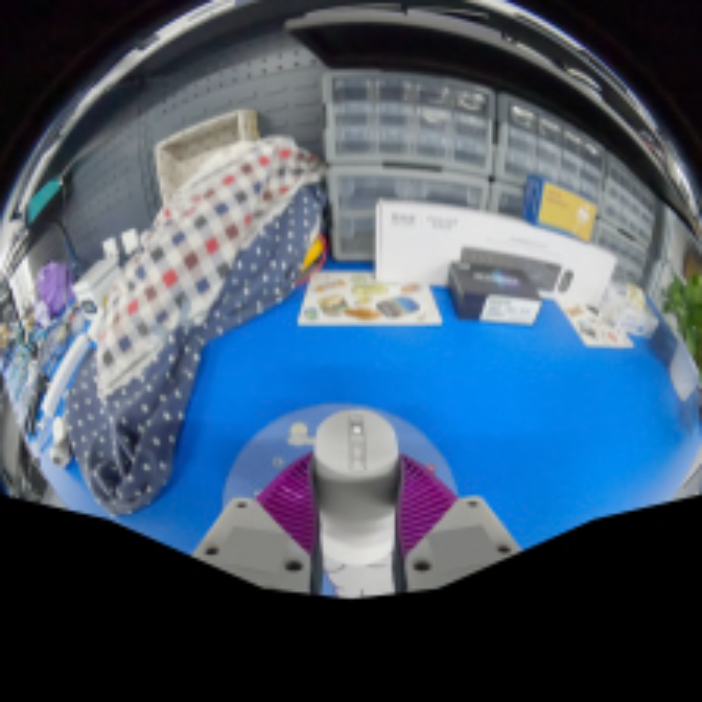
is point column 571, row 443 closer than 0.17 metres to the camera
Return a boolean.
false

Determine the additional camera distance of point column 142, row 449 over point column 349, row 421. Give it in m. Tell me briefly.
That's about 0.053 metres.

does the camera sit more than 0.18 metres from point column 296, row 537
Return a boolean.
false

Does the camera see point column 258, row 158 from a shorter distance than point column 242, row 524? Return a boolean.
false

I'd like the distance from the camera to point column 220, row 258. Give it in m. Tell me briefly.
The depth is 0.329 metres.

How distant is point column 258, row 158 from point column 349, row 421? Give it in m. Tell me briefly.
That's roughly 0.419 metres.

